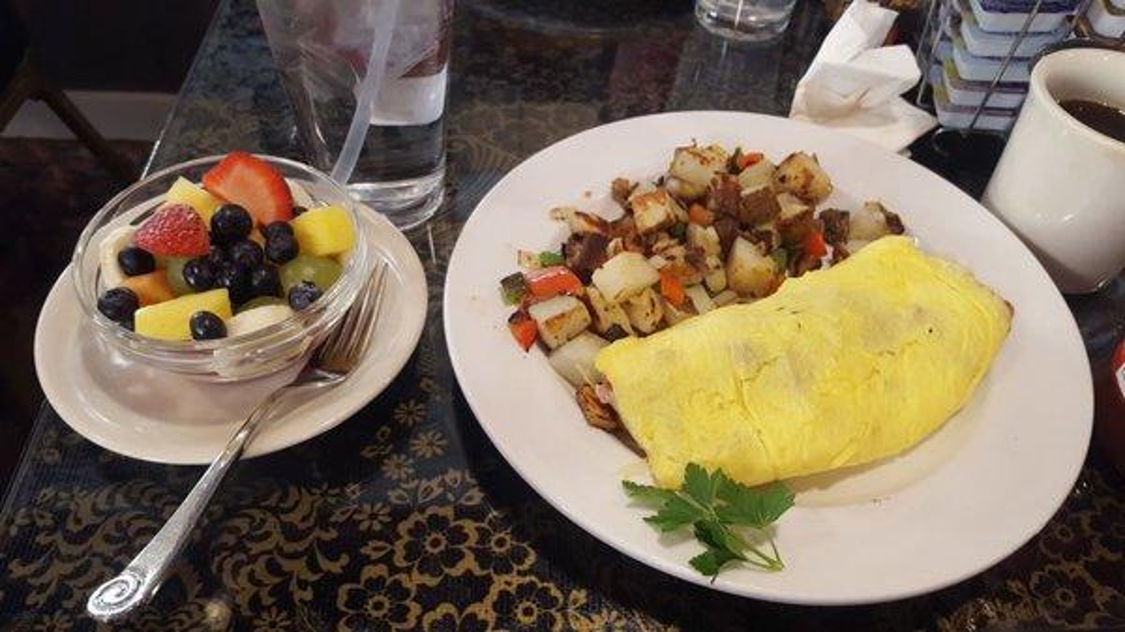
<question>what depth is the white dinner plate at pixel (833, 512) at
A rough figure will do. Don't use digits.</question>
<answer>Forty-six centimetres</answer>
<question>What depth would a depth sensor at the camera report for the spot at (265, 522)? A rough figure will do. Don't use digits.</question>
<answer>Fifty centimetres</answer>
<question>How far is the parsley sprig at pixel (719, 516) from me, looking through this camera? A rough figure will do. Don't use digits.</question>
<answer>Forty-five centimetres</answer>
